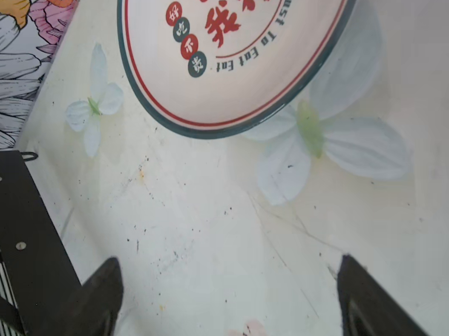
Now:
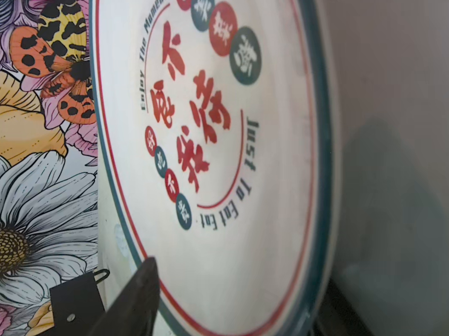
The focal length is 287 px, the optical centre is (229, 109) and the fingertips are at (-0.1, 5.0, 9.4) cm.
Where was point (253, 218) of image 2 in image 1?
[272, 55]
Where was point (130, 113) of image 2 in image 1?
out of view
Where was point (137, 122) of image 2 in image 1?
out of view
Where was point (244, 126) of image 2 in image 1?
out of view
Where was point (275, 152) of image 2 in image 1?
[305, 12]
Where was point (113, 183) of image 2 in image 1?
[123, 42]
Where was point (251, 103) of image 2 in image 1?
out of view
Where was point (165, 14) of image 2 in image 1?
out of view
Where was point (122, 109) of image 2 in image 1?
out of view
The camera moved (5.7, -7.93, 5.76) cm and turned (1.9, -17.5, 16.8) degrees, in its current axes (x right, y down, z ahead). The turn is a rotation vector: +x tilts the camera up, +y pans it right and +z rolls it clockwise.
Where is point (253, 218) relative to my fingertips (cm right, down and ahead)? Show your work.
In image 1: (272, 55)
Lens distortion: small
Without the rotation = (272, 55) rotated by (-1.9, 17.5, -16.8) degrees = (349, 36)
Parallax in y = 36 − 218 = -182 px
Pixels from centre = 36 − 109 = -73 px
Depth = (focal length × move down − pixels from centre × move ahead) ÷ parallax = (287 × (-7.93) − (-73) × 5.76) ÷ (-182) = (-2275.91 − (-420.48)) ÷ (-182) = -1855.43 ÷ (-182) = 10.2 cm
Right of the camera ≈ 0.9 cm
Down from the camera ≈ 3.6 cm
Offset = (right, down, depth) − fingertips = (0.9, 3.6, 10.2) − (-0.1, 5.0, 9.4) = (1.0, -1.4, 0.8) cm
Between the fingers? maybe
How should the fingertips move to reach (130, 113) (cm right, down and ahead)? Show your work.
In image 1: out of view, so can't triangulate
Depth ≈ 19.5 cm
Right of the camera = (x − centre x) × depth ÷ focal length = (130 − 229) × 19.5 ÷ 287 = -6.7 cm
Down from the camera = (y − centre y) × depth ÷ focal length = (113 − 109) × 19.5 ÷ 287 = 0.3 cm
Offset = (right, down, depth) − fingertips = (-6.7, 0.3, 19.5) − (-0.1, 5.0, 9.4) = (-6.6, -4.7, 10.1) cm
Between the fingers? no
